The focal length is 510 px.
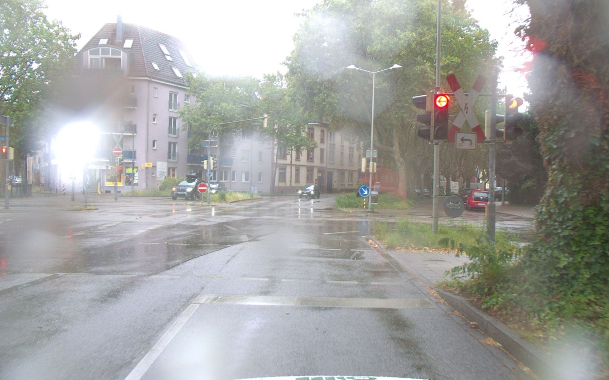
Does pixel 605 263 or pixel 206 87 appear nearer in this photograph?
pixel 605 263

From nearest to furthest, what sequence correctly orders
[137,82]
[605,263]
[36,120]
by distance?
[605,263] → [36,120] → [137,82]

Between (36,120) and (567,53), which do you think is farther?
(36,120)

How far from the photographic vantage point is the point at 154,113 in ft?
185

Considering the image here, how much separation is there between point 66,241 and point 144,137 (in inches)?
1793

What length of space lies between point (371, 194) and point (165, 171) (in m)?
34.0

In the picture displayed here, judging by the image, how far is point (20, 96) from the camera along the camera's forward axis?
38361 millimetres

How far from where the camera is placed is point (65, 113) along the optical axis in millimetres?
41948

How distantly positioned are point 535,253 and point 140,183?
2115 inches

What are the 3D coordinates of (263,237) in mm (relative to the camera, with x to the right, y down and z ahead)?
(-1207, 1265, 13303)

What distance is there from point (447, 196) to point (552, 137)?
414cm

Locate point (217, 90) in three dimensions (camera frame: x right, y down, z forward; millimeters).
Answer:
(-9784, -9703, 54177)

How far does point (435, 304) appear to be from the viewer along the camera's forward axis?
670cm

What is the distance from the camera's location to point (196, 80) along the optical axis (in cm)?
5684

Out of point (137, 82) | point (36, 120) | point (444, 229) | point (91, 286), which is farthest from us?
point (137, 82)

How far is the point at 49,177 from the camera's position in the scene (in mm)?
72661

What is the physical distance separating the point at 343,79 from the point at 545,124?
30.9 meters

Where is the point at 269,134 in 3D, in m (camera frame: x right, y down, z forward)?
(-5.35, -6.65, 68.57)

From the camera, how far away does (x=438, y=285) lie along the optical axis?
25.1 feet

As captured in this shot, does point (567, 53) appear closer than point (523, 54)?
Yes

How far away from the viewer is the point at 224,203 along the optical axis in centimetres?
3703

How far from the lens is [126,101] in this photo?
2159 inches

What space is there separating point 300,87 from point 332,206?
8557 mm
